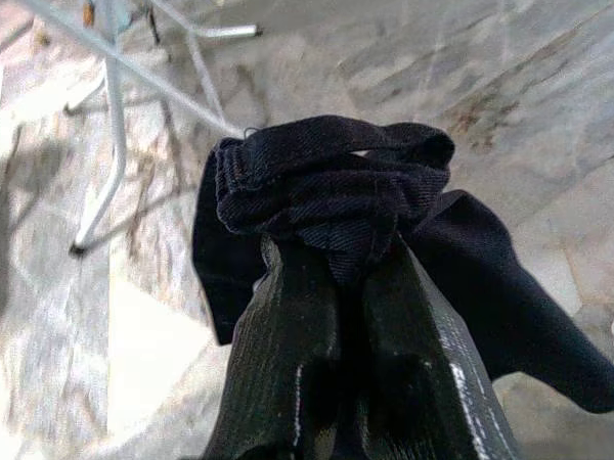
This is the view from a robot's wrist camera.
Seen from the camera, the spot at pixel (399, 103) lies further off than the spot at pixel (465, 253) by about 85.6 centimetres.
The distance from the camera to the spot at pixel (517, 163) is 83.9 centimetres.
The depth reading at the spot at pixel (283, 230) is 7.3 centimetres.
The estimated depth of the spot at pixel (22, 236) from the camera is 96.6 centimetres.
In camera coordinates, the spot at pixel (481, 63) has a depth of 98.3 centimetres.
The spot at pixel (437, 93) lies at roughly 95.7 centimetres from the camera.
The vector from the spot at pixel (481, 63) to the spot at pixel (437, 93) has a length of 14.1 centimetres.
